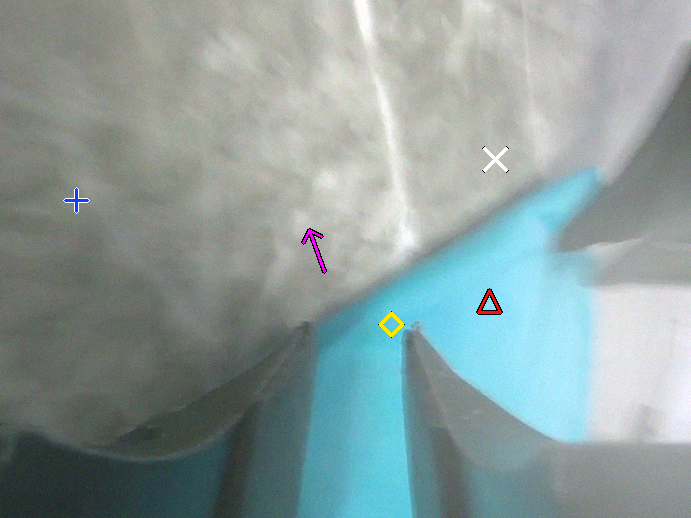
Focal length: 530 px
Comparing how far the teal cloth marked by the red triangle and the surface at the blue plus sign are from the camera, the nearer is the surface at the blue plus sign.
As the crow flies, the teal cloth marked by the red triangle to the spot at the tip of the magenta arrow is 11.6cm.
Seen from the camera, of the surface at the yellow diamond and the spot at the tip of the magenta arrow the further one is the surface at the yellow diamond.
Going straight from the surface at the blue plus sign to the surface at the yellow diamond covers 10.8cm.
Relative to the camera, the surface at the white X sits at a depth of 22.9cm.
